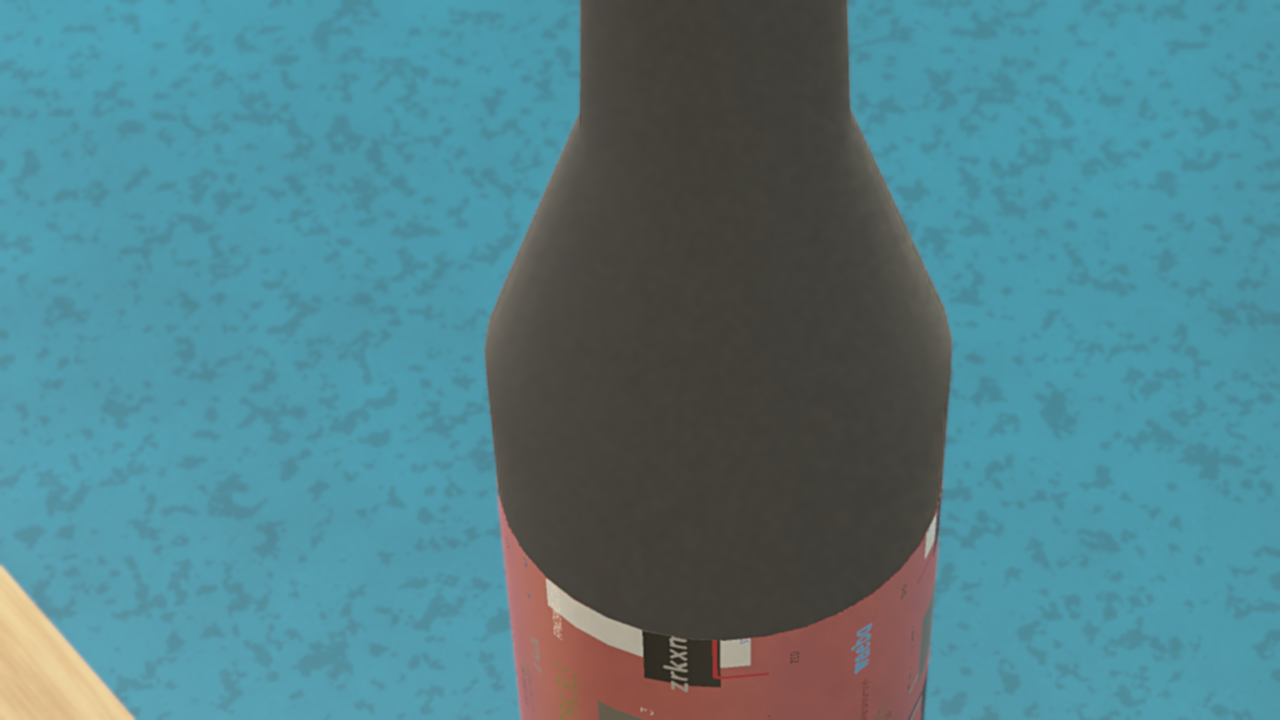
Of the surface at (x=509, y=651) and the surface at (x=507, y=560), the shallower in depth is the surface at (x=507, y=560).
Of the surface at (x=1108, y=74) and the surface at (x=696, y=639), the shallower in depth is the surface at (x=696, y=639).
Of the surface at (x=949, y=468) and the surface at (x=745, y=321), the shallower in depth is the surface at (x=745, y=321).
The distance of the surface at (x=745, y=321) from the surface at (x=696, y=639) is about 50 mm.
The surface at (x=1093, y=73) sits 597 mm from the camera.
